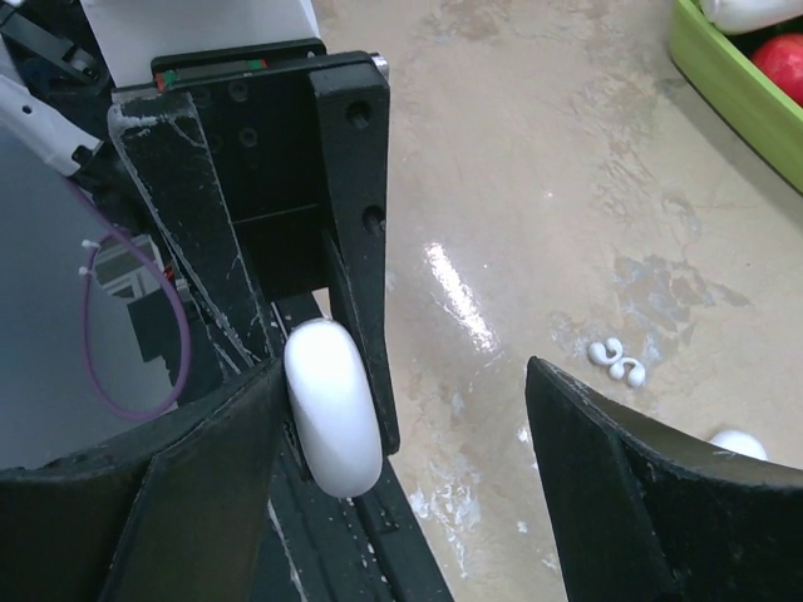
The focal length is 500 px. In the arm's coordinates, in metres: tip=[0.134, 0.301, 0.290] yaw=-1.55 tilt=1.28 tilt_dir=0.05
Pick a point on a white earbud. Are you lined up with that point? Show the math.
White earbud: pixel (606, 354)
Spot straight below the gripper: (445, 462)
Offset right in the picture ≈ 0.139 m
Offset up in the picture ≈ 0.085 m
Picture right, in the arm's axes = (cos(yaw), sin(yaw)) = (cos(-1.55), sin(-1.55)) = (0.021, -1.000)
Picture up, in the arm's axes = (-sin(yaw), cos(yaw)) = (1.000, 0.021)
Move = offset right * picture right + offset up * picture up = 0.139 * (0.021, -1.000) + 0.085 * (1.000, 0.021) = (0.088, -0.137) m
Goal = tip + move = (0.134, 0.301) + (0.088, -0.137) = (0.222, 0.164) m
Length of the move = sqrt(0.088^2 + (-0.137)^2) = 0.163 m
Lined up (within 0.02 m)? 0.163 >= 0.02, so no
